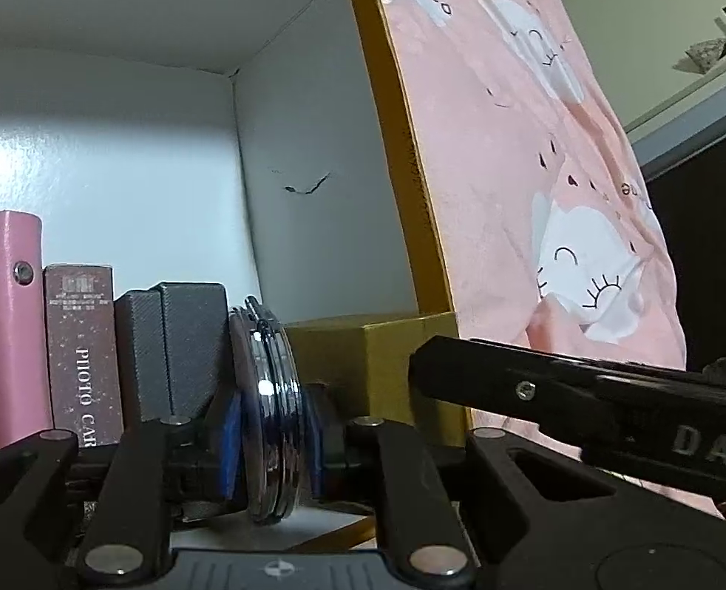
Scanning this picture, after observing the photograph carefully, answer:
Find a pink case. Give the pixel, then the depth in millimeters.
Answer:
(9, 320), 123 millimeters

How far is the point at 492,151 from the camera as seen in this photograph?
1.139ft

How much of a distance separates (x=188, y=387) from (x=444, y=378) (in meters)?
0.08

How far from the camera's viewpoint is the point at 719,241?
1665 mm

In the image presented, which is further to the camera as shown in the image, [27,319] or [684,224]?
[684,224]

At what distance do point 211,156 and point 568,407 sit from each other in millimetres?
212

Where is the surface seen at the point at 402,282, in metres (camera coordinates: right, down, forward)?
(0.015, -0.005, 0.206)

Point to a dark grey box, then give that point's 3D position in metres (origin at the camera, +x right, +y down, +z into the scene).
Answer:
(171, 350), at (-0.058, 0.017, 0.160)

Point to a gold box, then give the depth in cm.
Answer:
(372, 366), 15.7 cm

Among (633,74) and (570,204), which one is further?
(633,74)

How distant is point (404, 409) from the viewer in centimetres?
16.3

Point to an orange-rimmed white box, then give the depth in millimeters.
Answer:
(365, 18), 206 millimeters

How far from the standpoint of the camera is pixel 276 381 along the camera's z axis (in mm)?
138

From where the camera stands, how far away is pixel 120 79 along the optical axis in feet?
0.77

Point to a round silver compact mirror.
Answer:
(271,409)

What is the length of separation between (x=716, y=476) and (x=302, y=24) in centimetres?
24.0

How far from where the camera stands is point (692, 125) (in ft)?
5.42

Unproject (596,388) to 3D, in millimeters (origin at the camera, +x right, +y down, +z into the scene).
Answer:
(53, 21, 116)

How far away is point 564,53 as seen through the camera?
0.84 m

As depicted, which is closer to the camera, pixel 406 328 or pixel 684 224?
pixel 406 328

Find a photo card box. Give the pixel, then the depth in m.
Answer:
(81, 350), 0.152 m

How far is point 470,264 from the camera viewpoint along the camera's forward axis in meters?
0.29

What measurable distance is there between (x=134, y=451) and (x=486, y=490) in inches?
2.33
